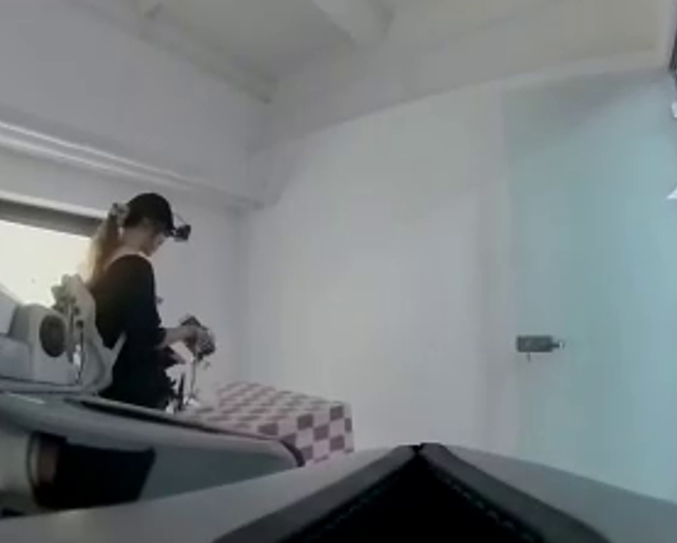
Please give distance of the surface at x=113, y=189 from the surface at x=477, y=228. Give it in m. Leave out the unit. 2.336
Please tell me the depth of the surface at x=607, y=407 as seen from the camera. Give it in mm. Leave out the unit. 1233
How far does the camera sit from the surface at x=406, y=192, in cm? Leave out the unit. 199.8
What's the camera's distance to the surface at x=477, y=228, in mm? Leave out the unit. 1698
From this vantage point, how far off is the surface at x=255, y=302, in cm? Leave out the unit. 274.5
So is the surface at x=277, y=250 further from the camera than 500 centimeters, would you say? No
